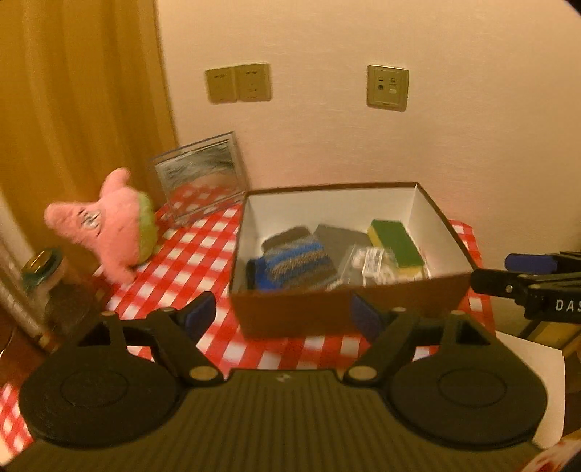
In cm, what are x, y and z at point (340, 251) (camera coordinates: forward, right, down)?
(46.2, 9.9, 3.5)

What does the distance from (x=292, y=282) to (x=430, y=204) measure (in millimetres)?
284

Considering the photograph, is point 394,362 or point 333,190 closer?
point 394,362

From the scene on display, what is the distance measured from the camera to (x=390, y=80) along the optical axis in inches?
17.45

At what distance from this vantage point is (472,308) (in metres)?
0.37

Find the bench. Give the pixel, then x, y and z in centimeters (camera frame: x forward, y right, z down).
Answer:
[189, 254], at (54.2, -19.6, 5.0)

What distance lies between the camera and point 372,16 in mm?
377

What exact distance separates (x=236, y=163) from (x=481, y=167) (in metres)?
0.58

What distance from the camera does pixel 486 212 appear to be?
52.0cm

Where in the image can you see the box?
(344, 312)

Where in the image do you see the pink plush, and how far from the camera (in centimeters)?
(109, 224), 43.1 centimeters

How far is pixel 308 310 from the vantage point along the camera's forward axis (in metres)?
0.33

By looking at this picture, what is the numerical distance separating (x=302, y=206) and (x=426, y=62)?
1.271ft

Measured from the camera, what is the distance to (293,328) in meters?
0.36

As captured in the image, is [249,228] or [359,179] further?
[359,179]

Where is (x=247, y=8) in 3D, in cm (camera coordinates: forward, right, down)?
(43.7, -7.8, -48.0)

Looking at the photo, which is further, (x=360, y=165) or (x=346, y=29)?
(x=360, y=165)

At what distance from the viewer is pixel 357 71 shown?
1.510 feet

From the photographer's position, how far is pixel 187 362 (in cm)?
6.5

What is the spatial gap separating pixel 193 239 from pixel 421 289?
464 millimetres
